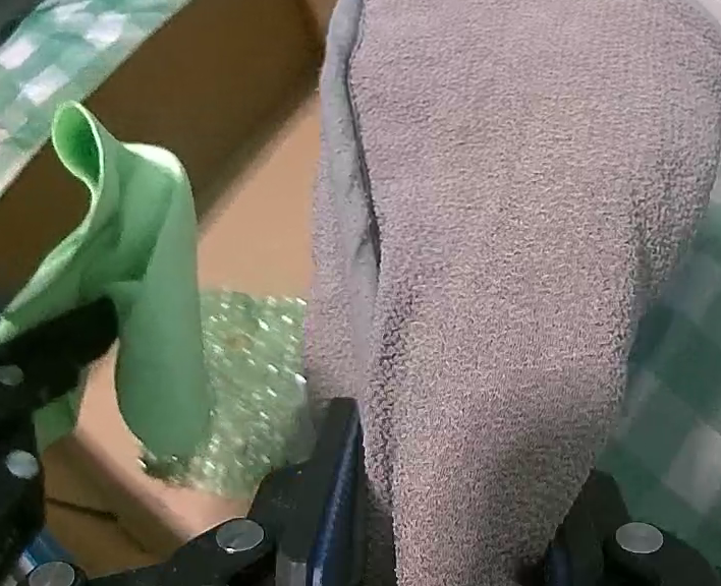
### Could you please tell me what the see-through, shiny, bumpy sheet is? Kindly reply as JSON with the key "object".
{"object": "bubble wrap"}

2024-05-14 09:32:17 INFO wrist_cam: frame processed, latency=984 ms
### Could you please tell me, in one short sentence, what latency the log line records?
The log line records a latency of 984 ms.

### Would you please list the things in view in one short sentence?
In view are a grey towel, a curled green sheet, bubble wrap, a cardboard box, green and white checked cloth, and black gripper parts.

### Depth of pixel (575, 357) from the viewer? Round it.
0.09 m

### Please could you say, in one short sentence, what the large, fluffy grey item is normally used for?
It is normally used for drying or wiping things.

